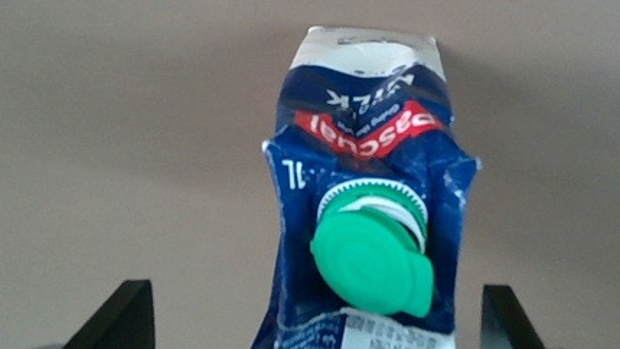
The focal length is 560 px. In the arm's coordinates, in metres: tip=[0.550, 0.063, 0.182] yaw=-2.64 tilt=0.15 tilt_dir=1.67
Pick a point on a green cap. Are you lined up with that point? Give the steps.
Green cap: pixel (371, 235)
Going straight down, the gripper lands at: (323, 297)
Offset right in the picture ≈ 0.015 m
Offset up in the picture ≈ 0.034 m
Picture right, in the arm's axes = (cos(yaw), sin(yaw)) = (cos(-2.64), sin(-2.64)) = (-0.877, -0.481)
Picture up, in the arm's axes = (-sin(yaw), cos(yaw)) = (0.481, -0.877)
Move = offset right · picture right + offset up · picture up = 0.015 · (-0.877, -0.481) + 0.034 · (0.481, -0.877) = (0.003, -0.037) m
Goal = tip + move = (0.550, 0.063) + (0.003, -0.037) = (0.553, 0.026) m
Distance to move = √(0.003² + (-0.037)²) = 0.037 m
Lined up (within 0.02 m)? 0.037 ≥ 0.02, so no
